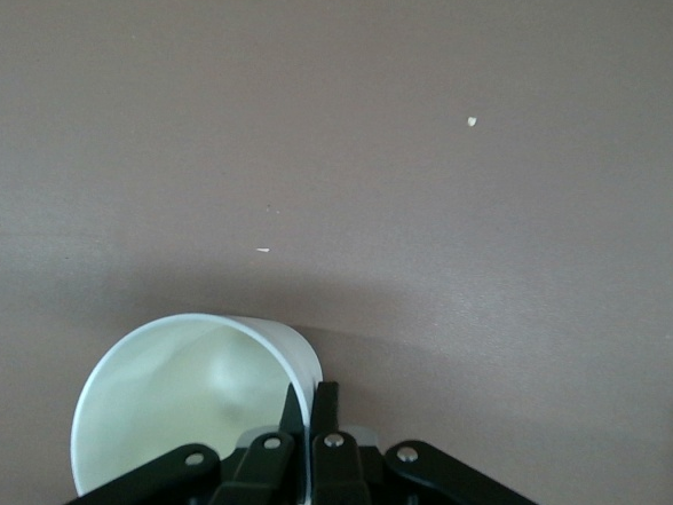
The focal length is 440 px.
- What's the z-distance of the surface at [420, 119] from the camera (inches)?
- 9.0 in
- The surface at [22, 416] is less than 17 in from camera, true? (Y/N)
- Y
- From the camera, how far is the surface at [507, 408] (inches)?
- 8.2 in
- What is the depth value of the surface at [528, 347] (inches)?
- 8.3 in
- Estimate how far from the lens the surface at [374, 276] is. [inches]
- 8.6 in
